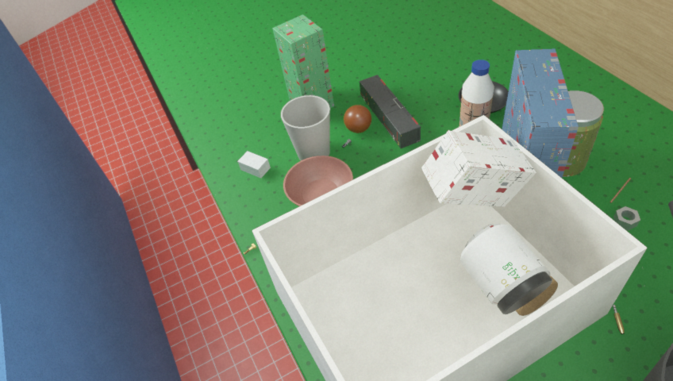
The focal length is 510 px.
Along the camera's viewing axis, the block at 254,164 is 997 mm out.
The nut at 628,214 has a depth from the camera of 847 mm.
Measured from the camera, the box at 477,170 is 676 mm away.
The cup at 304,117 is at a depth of 1010 mm.
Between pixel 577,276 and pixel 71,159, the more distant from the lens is pixel 71,159.
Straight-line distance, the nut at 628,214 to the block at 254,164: 665 mm.
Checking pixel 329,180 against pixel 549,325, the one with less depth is pixel 549,325.
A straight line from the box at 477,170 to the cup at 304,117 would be 433 mm long.
